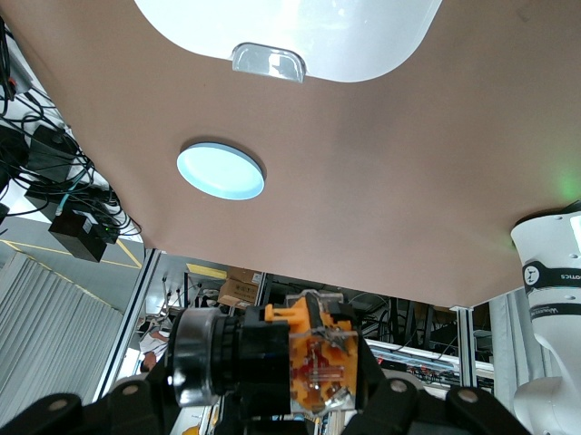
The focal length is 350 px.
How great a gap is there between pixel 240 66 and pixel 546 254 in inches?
25.42

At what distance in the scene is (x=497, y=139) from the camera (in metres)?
0.541

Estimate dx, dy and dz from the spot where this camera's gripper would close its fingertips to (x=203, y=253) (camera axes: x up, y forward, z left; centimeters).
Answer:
(-6.0, 105.4, 29.7)

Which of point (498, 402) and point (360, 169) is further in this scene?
point (360, 169)

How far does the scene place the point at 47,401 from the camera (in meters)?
0.102

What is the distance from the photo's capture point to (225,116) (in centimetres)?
60.2

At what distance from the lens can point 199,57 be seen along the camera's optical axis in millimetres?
504

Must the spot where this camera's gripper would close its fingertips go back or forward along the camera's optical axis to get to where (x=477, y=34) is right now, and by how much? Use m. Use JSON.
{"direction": "forward", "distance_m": 0.245}

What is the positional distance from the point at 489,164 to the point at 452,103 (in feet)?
0.522

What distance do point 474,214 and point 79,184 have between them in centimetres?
95.7

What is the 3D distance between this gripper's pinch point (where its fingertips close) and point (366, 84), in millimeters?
433

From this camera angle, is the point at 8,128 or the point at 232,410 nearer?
the point at 232,410

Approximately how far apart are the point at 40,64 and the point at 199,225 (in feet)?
1.771

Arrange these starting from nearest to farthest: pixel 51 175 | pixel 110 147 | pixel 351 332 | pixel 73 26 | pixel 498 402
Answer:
pixel 498 402
pixel 351 332
pixel 73 26
pixel 110 147
pixel 51 175

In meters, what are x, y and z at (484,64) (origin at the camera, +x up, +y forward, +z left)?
(0.195, 0.440, -0.242)

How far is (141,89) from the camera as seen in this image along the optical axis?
0.578 m

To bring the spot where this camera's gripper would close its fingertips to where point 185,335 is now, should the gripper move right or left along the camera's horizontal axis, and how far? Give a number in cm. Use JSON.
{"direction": "left", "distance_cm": 2.8}

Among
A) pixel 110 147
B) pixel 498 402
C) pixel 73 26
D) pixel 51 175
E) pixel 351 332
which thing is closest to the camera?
pixel 498 402

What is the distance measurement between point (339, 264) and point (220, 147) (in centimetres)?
57.9

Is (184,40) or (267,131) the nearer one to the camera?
(184,40)

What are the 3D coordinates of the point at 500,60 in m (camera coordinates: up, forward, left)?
(0.197, 0.430, -0.257)

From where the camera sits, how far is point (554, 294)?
60.4 cm

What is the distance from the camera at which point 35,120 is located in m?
0.699

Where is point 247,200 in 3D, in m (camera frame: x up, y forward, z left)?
(0.044, 0.843, 0.109)

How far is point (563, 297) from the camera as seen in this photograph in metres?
0.593

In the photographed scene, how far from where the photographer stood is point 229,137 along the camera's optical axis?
649mm

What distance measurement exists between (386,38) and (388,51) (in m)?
0.011
